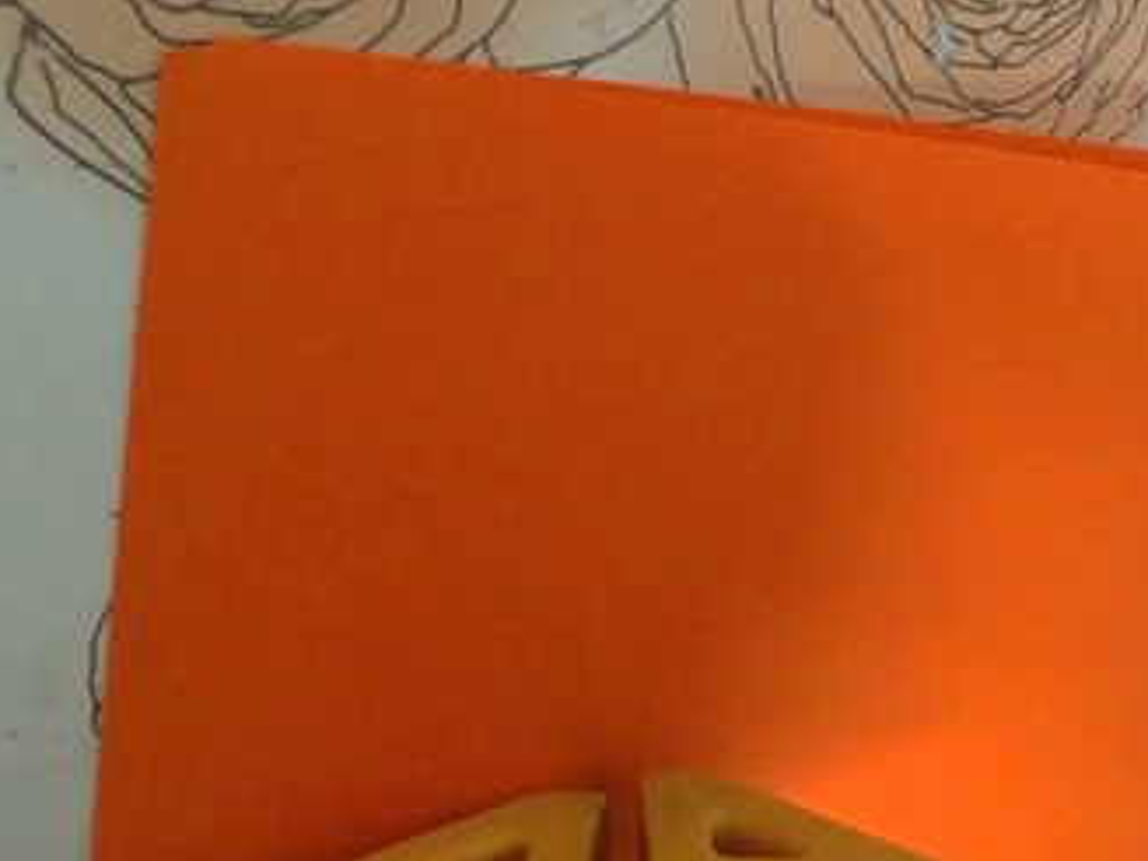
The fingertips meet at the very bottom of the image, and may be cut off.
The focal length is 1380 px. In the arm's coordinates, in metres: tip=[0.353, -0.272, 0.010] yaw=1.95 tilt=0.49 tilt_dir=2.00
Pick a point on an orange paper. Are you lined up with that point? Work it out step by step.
Orange paper: at (890, 474)
Where the gripper would land: (611, 836)
Error right in the image ≈ 0.020 m
Error up in the image ≈ 0.024 m
Image right, in the arm's axes = (cos(yaw), sin(yaw)) = (cos(1.95), sin(1.95)) = (-0.370, 0.929)
Image up, in the arm's axes = (-sin(yaw), cos(yaw)) = (-0.929, -0.370)
Move = error right × image right + error up × image up = 0.020 × (-0.370, 0.929) + 0.024 × (-0.929, -0.370) = (-0.030, 0.010) m
Target = tip + move = (0.353, -0.272) + (-0.030, 0.010) = (0.323, -0.262) m
Length of the move = √((-0.030)² + 0.010²) = 0.032 m
Lined up (within 0.02 m)? 0.032 ≥ 0.02, so no
